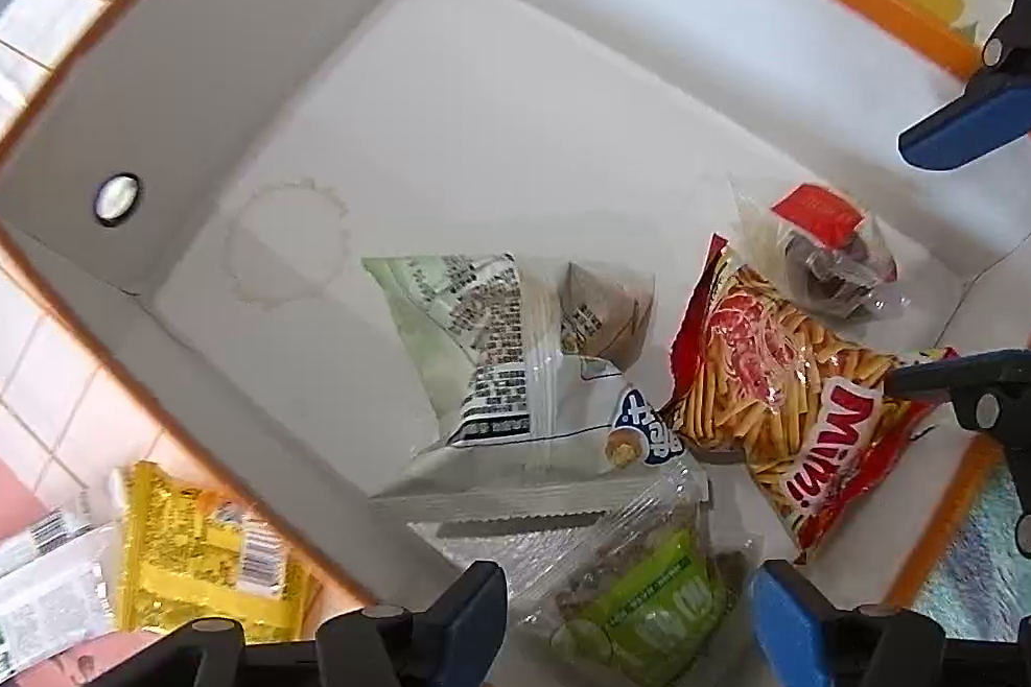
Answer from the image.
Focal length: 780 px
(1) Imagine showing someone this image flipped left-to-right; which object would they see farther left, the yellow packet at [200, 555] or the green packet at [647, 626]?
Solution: The green packet
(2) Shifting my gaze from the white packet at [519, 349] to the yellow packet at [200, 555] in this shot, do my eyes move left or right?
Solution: Left
